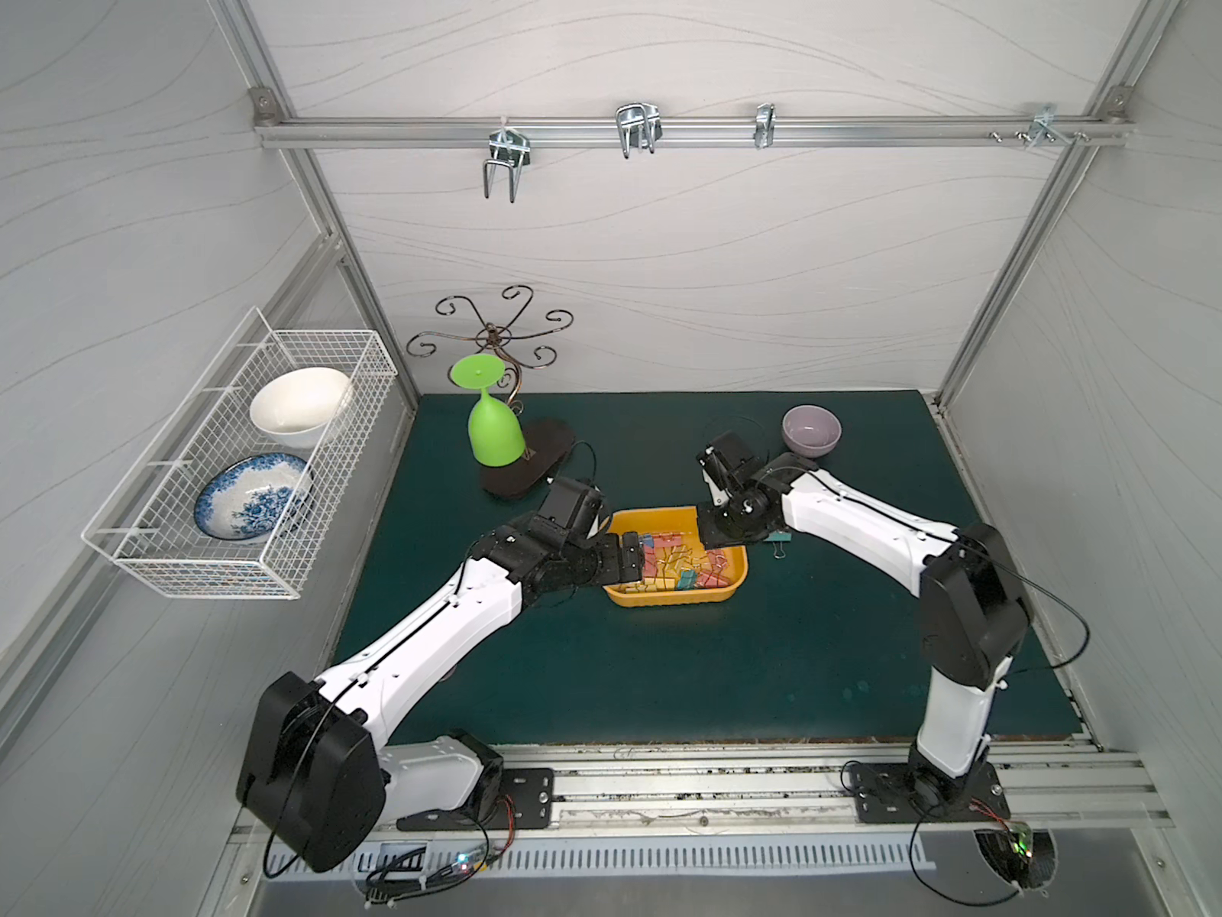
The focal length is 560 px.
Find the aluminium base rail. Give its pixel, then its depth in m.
(709, 795), 0.760 m
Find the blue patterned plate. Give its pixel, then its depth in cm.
(246, 496), 65.9 cm
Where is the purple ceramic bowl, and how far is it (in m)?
(810, 430), 1.149 m
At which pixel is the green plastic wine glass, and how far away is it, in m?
(497, 437), 0.870 m
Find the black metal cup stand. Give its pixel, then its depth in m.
(547, 442), 1.139 m
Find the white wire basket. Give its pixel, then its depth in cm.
(252, 475), 65.5 cm
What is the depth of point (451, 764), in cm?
59.1
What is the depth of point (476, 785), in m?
0.642
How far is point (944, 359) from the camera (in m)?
1.220
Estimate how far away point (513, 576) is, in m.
0.546
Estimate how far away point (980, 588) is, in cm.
54.0
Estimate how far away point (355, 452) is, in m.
0.715
